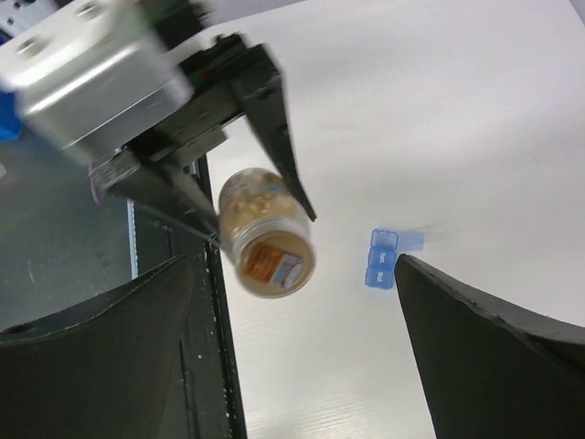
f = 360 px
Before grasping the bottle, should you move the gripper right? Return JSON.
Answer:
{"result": false}
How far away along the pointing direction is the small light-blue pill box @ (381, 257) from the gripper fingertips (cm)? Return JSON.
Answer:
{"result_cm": 21}
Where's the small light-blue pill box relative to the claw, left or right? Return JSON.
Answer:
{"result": "right"}
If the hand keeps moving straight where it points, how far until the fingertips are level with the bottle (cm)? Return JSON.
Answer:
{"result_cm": 2}
